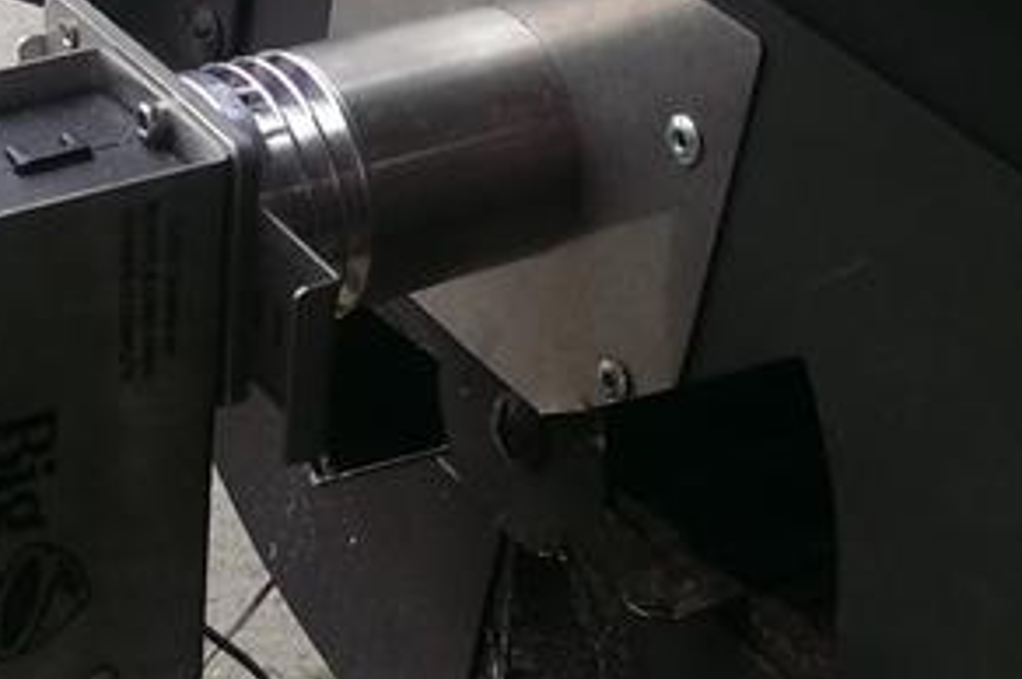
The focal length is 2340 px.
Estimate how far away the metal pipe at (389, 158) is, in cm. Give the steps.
Opposite edges: (257, 192), (579, 120)
Physical span ≈ 4.8 cm
Span in pixels = √((579 − 257)² + (192 − 120)²) = 330 px
Distance = focal length × physical span ÷ span in pixels = 2340 × 4.8 ÷ 330 = 34.0 cm
